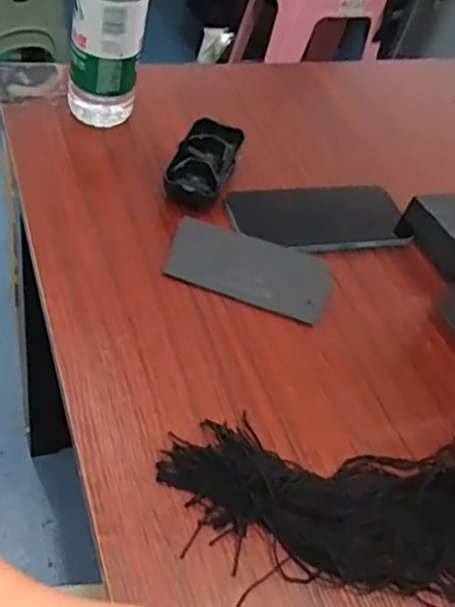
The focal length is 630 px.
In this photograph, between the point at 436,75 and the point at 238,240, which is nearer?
the point at 238,240

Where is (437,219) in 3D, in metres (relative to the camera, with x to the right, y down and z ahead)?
(0.177, -0.071, 0.570)

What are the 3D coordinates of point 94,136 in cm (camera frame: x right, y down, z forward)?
(-13.2, -16.4, 60.9)

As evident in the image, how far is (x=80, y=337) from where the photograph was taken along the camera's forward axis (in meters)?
0.438

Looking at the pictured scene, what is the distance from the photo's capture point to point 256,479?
1.241ft

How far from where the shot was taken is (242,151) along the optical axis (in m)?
0.602

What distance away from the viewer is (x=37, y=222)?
20.55 inches

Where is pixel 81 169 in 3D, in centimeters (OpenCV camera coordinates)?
(-14.0, -12.8, 58.7)

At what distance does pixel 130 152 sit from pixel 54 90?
10.9cm

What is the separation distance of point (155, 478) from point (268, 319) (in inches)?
6.42

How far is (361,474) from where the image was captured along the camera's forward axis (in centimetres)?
41.4

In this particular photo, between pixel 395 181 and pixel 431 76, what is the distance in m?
0.144

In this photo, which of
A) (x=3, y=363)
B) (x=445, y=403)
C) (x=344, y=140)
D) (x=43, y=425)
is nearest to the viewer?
(x=445, y=403)

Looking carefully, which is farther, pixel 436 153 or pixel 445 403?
pixel 436 153

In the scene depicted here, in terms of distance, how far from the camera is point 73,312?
454mm

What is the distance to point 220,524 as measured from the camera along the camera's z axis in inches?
14.67

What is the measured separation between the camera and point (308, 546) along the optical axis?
0.376 metres

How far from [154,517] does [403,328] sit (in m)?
0.277

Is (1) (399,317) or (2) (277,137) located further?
(2) (277,137)

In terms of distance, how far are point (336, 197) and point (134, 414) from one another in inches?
11.86

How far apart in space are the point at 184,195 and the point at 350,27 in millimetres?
1479

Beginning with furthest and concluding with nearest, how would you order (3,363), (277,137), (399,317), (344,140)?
(3,363) > (344,140) > (277,137) > (399,317)

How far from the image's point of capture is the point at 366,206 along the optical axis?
60.4 centimetres
